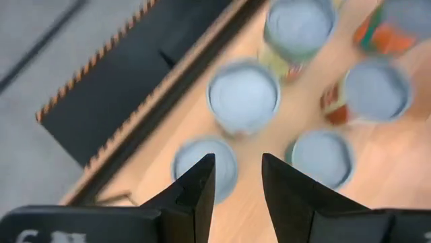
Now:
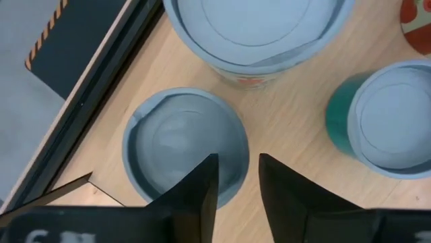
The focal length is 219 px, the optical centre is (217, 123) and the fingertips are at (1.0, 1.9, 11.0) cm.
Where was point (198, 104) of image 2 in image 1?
[213, 146]
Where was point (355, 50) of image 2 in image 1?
[295, 123]
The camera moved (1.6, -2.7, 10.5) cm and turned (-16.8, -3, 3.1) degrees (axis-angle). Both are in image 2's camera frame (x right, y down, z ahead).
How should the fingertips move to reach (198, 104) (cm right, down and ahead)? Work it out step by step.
Same point in image 1: (213, 146)
Lens distortion: small
Without the rotation = (213, 146) rotated by (16.8, 3, -3.1) degrees = (224, 81)
Parallax in x = 224 - 198 = 26 px
Pixels from centre = 224 - 217 = 7 px
Depth = (focal length * move right - pixels from centre * move ahead) / parallax = (219 * 1.6 - 7 * 10.5) / 26 = (350.4 - 73.5) / 26 = 276.9 / 26 = 10.6 cm
Right of the camera = (x - centre x) * depth / focal length = (198 - 217) * 10.6 / 219 = -0.9 cm
Down from the camera = (y - centre y) * depth / focal length = (104 - 123) * 10.6 / 219 = -0.9 cm
From the fingertips = (right, down, depth) - fingertips = (-0.9, -0.9, 10.6) - (1.0, 1.9, 11.0) = (-1.9, -2.8, -0.4) cm
If I closed now, would that point be between the fingertips? no
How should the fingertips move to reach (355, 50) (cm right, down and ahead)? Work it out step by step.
Same point in image 1: (295, 123)
Lens distortion: small
Without the rotation = (295, 123) rotated by (16.8, 3, -3.1) degrees = (310, 51)
Parallax in x = 310 - 355 = -45 px
Pixels from centre = 310 - 217 = 93 px
Depth = (focal length * move right - pixels from centre * move ahead) / parallax = (219 * 1.6 - 93 * 10.5) / (-45) = (350.4 - 976.5) / (-45) = -626.1 / (-45) = 13.9 cm
Right of the camera ≈ 8.9 cm
Down from the camera ≈ -4.7 cm
From the fingertips = (right, down, depth) - fingertips = (8.9, -4.7, 13.9) - (1.0, 1.9, 11.0) = (7.9, -6.6, 2.9) cm
If I closed now, would that point be between the fingertips? no
